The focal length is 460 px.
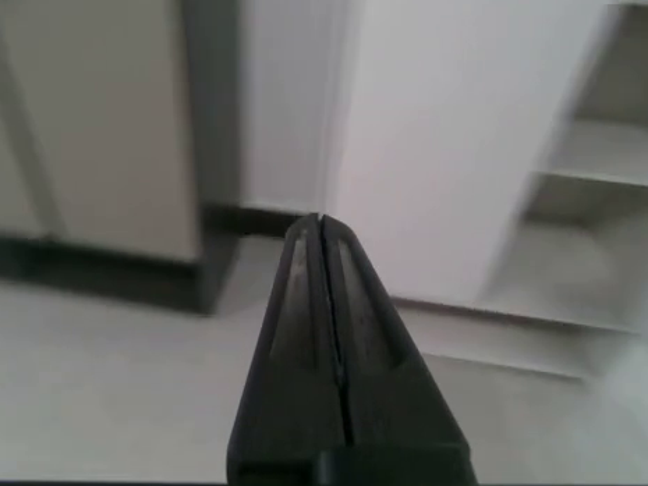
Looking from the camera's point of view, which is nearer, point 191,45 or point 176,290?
point 191,45

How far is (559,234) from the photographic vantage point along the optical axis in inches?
29.72

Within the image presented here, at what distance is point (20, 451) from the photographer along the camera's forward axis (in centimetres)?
53.4

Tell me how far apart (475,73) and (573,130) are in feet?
0.944

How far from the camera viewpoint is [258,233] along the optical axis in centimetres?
88.6

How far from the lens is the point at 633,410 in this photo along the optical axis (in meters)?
0.689

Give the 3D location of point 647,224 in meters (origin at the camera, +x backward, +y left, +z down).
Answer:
(-0.643, -0.428, -0.024)

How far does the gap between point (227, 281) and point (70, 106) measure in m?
0.387

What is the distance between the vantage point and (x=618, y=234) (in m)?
0.702

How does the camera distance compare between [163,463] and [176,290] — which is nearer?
[163,463]

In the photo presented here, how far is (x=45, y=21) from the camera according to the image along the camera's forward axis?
43.2 centimetres

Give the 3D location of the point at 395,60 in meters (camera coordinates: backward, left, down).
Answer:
(-0.431, -0.065, -0.169)

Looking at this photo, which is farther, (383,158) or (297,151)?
(297,151)

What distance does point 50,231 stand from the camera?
624mm

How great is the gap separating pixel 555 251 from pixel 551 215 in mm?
86

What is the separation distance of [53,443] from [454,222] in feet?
1.873

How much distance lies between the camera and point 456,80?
0.437m

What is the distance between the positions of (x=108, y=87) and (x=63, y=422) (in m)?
0.432

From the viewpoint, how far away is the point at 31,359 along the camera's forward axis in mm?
625

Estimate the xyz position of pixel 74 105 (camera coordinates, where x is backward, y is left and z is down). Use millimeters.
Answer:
(-490, 281, -156)

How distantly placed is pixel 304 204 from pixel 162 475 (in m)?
0.504
